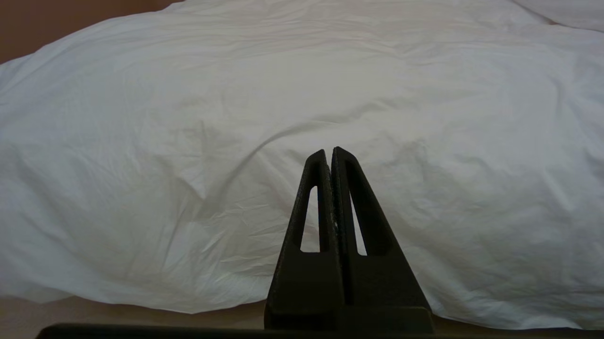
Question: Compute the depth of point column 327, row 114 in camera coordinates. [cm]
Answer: 43.3 centimetres

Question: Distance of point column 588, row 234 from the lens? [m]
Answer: 0.428 metres

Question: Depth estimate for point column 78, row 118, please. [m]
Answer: 0.468 metres

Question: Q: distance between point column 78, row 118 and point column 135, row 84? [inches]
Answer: 3.9 inches

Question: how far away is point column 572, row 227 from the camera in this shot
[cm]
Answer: 42.5 centimetres

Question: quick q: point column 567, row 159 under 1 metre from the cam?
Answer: yes

